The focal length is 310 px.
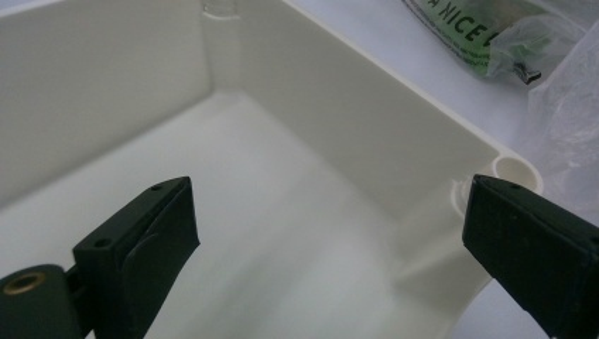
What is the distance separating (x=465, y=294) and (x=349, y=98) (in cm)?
10.4

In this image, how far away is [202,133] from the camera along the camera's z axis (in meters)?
0.20

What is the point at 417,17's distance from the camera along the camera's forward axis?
312 mm

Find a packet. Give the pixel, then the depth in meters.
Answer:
[469,36], 0.273 meters

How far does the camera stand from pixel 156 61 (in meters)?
0.17

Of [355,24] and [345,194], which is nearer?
[345,194]

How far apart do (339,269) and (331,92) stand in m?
0.10

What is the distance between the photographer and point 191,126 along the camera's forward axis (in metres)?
0.20

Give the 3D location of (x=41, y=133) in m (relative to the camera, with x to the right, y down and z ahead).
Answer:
(-0.129, -0.018, 0.152)

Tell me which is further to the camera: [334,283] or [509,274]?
[334,283]

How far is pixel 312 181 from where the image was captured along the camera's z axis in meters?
0.19

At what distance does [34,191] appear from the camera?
0.535 ft

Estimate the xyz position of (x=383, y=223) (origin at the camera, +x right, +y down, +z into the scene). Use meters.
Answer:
(0.049, 0.032, 0.180)

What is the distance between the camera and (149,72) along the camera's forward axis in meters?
0.17

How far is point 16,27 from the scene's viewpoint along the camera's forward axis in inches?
4.85

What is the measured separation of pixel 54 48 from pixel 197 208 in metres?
0.10

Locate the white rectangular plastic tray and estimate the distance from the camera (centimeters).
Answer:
(368, 106), 15.1 centimeters

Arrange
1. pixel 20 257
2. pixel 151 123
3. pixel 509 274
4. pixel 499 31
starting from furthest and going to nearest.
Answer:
pixel 499 31, pixel 151 123, pixel 20 257, pixel 509 274
